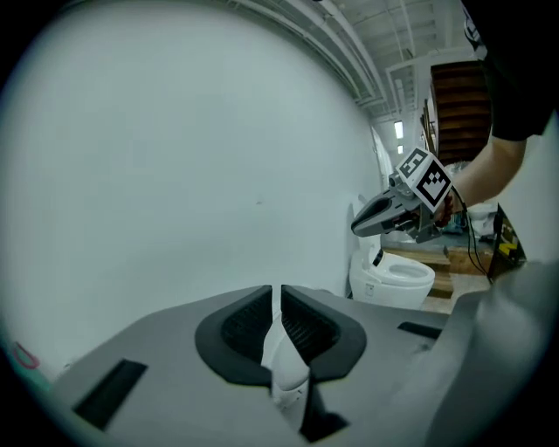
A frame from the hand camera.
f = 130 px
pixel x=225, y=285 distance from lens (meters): 0.40
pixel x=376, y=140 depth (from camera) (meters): 2.26
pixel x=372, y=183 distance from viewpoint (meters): 1.68
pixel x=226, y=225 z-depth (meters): 0.41
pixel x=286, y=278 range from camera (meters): 0.58
